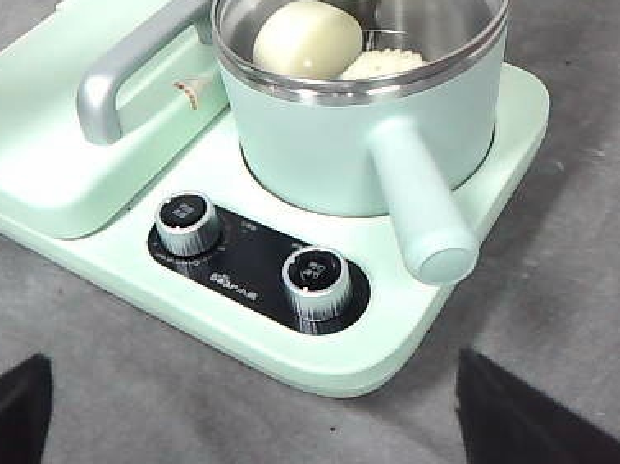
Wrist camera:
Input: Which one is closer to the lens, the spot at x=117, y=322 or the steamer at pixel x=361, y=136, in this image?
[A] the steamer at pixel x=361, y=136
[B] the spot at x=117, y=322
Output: A
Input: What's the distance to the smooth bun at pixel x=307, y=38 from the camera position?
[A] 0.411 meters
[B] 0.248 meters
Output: A
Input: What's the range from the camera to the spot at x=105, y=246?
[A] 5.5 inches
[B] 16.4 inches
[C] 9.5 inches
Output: B
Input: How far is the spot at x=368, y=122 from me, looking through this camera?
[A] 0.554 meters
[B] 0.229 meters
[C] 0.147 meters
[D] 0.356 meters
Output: D
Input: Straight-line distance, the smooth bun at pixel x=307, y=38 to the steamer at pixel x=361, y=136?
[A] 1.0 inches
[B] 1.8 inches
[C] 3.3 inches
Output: C
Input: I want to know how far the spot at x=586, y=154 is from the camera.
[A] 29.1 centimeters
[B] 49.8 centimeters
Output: B
